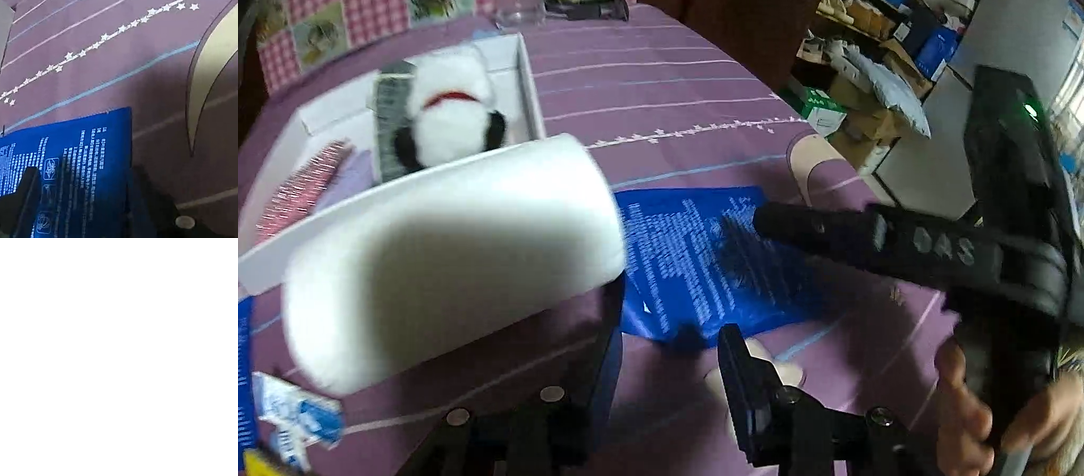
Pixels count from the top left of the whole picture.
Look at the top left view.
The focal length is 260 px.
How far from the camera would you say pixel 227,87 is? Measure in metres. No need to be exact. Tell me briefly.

Pixel 227,87 sits 0.13 metres from the camera.

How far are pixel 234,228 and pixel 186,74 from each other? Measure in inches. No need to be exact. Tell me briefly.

The real-world distance between pixel 234,228 and pixel 186,74 is approximately 3 inches.

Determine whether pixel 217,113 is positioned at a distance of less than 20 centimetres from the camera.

yes

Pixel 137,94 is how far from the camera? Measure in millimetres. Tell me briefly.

Along the camera's viewing axis, pixel 137,94 is 156 millimetres out.

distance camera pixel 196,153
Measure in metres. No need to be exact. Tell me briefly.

Relative to the camera, pixel 196,153 sits at a depth of 0.12 metres.

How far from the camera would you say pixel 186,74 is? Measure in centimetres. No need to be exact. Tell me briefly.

Seen from the camera, pixel 186,74 lies at a depth of 15 centimetres.

